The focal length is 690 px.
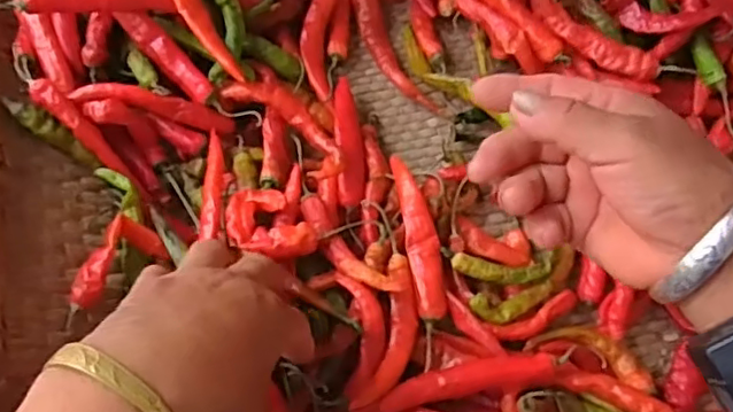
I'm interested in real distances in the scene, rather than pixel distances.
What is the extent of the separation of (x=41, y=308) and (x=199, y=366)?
0.515 feet

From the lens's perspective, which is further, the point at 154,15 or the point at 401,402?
the point at 154,15

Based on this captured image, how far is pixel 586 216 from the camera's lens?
31.5 cm

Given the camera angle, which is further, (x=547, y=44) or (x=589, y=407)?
(x=547, y=44)

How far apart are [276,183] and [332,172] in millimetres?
35

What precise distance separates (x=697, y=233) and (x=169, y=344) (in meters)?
0.197

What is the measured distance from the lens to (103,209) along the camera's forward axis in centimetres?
41.8

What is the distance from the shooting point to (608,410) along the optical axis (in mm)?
375

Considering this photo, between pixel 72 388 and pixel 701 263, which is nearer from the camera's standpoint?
pixel 72 388

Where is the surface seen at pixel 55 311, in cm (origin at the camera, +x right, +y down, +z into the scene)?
(-16.2, 5.5, 36.3)

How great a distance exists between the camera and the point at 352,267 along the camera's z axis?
0.388m

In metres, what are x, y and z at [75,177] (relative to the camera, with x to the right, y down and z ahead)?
(-0.175, -0.017, 0.418)

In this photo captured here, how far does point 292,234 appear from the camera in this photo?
38.5 centimetres

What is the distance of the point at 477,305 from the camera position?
390 millimetres

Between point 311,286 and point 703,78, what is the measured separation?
0.279 m

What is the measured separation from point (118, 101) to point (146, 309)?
188 mm

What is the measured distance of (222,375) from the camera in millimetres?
253

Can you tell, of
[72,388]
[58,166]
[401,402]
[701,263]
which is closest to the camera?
[72,388]

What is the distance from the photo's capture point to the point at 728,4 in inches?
17.43

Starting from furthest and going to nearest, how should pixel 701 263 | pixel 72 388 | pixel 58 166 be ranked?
1. pixel 58 166
2. pixel 701 263
3. pixel 72 388

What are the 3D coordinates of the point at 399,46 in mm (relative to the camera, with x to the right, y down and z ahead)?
(23, -114, 497)

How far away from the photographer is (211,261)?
324 millimetres

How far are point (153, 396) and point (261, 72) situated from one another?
26.8cm
